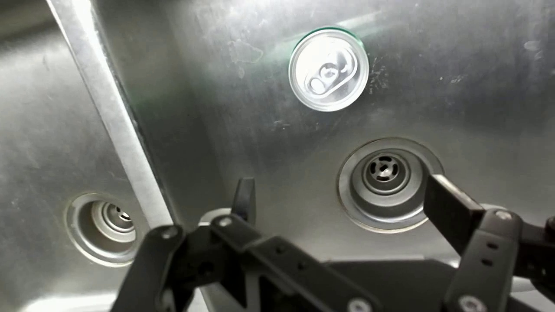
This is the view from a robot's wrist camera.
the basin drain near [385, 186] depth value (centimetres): 35
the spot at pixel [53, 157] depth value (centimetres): 39
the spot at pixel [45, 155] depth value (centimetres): 39
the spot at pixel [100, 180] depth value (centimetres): 39
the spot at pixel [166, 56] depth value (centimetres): 29
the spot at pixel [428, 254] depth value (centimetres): 36
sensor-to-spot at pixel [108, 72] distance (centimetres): 21
